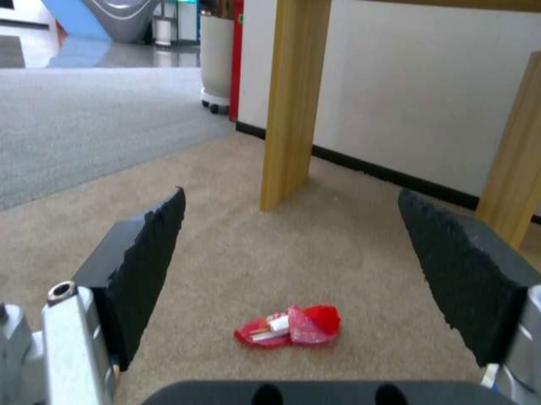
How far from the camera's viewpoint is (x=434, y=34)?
1.170 meters

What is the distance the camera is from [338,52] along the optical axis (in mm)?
1363

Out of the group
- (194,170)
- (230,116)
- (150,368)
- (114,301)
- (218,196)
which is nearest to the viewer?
(114,301)

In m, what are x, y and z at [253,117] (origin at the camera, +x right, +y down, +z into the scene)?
(-0.100, -0.389, 1.655)

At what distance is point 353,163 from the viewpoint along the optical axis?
142.9 centimetres

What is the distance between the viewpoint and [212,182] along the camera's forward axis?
1.099m

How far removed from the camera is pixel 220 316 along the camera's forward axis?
0.588 meters

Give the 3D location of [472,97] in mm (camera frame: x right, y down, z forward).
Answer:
(861, -338, 1149)

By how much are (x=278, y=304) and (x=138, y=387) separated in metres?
0.304

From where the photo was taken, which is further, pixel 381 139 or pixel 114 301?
pixel 381 139

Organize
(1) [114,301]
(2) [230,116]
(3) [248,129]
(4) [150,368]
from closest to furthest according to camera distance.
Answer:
(1) [114,301]
(4) [150,368]
(3) [248,129]
(2) [230,116]

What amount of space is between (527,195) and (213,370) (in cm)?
75.6

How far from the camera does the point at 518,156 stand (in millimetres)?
732

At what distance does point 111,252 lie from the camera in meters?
0.087

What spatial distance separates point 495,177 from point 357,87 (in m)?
0.676

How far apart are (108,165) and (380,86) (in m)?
1.239

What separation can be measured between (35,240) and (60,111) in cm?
118.2

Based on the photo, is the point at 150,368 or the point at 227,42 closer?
the point at 150,368

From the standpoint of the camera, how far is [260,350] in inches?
21.22

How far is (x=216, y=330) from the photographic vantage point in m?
0.562

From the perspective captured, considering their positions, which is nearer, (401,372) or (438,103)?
(401,372)

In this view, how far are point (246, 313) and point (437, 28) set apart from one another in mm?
1208

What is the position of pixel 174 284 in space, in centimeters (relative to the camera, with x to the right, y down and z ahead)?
(-22.4, 14.4, 64.2)
